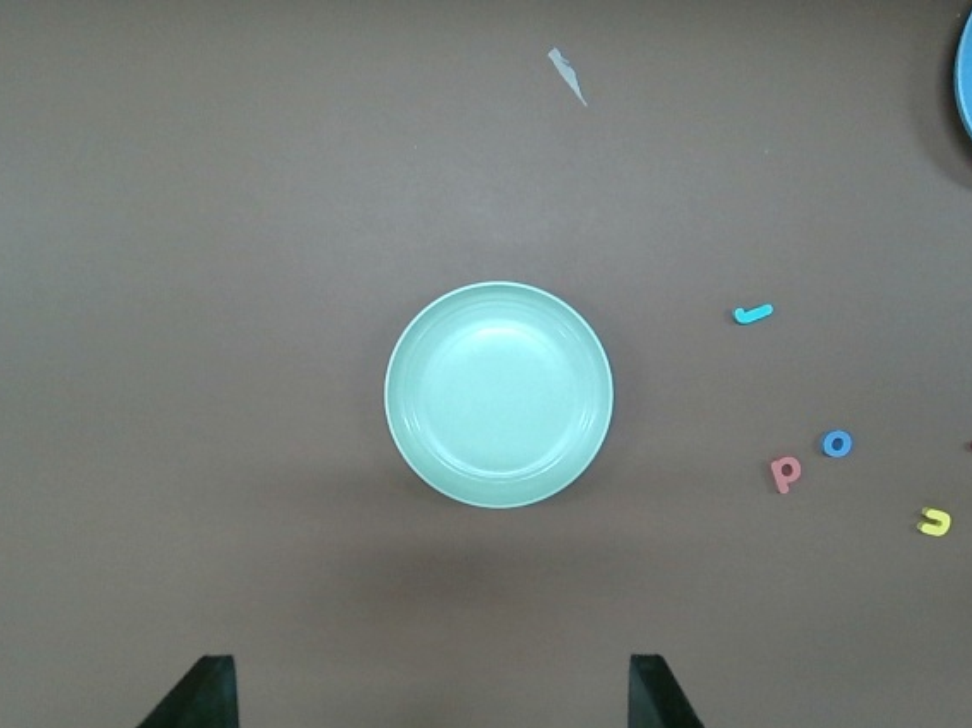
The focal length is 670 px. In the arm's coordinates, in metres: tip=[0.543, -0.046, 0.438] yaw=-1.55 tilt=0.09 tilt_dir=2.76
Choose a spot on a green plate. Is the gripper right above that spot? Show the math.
Green plate: at (499, 377)
Going straight down, the gripper lands at: (482, 405)
Offset right in the image ≈ 0.016 m
Offset up in the image ≈ 0.024 m
Image right, in the arm's axes = (cos(yaw), sin(yaw)) = (cos(-1.55), sin(-1.55)) = (0.021, -1.000)
Image up, in the arm's axes = (-sin(yaw), cos(yaw)) = (1.000, 0.021)
Move = offset right × image right + offset up × image up = 0.016 × (0.021, -1.000) + 0.024 × (1.000, 0.021) = (0.024, -0.015) m
Target = tip + move = (0.543, -0.046) + (0.024, -0.015) = (0.567, -0.061) m
Length of the move = √(0.024² + (-0.015)²) = 0.028 m
Lined up (within 0.02 m)? 0.028 ≥ 0.02, so no
